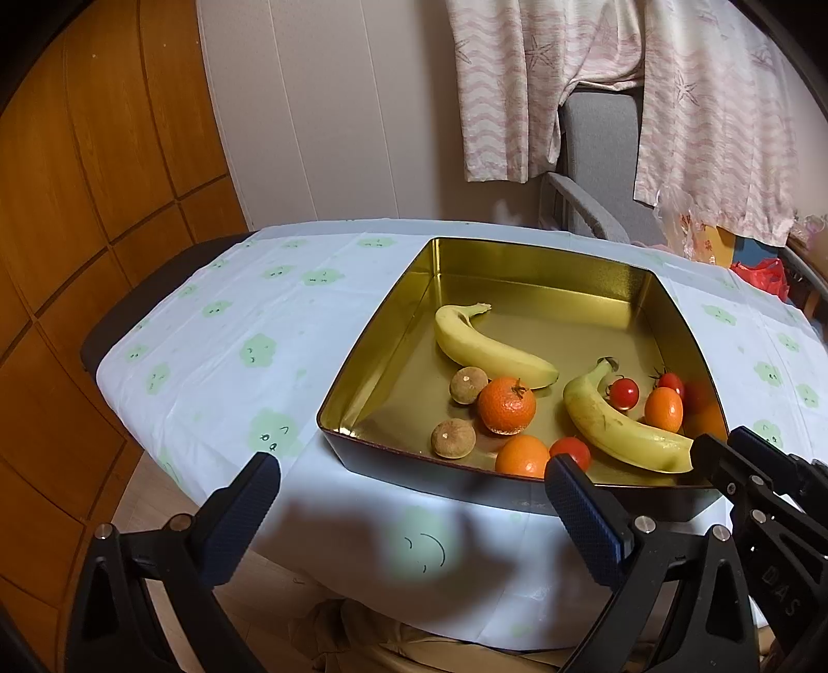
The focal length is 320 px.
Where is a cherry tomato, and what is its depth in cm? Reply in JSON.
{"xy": [570, 444], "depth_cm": 18.0}
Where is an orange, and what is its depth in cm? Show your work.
Pixel: (507, 405)
Opposite edges: (486, 426), (525, 386)
Apparent span = sqrt((525 - 486)**2 + (426 - 386)**2) = 56 px
Actual span ~ 3.7 cm
Depth = focal length * actual span / apparent span = 320 * 3.7 / 56 = 21.1 cm
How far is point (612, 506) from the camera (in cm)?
6.9
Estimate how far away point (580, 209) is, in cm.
63.8
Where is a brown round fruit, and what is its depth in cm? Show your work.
Pixel: (467, 384)
Opposite edges: (455, 401), (478, 368)
Apparent span = sqrt((478 - 455)**2 + (401 - 368)**2) = 40 px
Actual span ~ 2.9 cm
Depth = focal length * actual span / apparent span = 320 * 2.9 / 40 = 23.2 cm
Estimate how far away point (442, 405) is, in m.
0.244
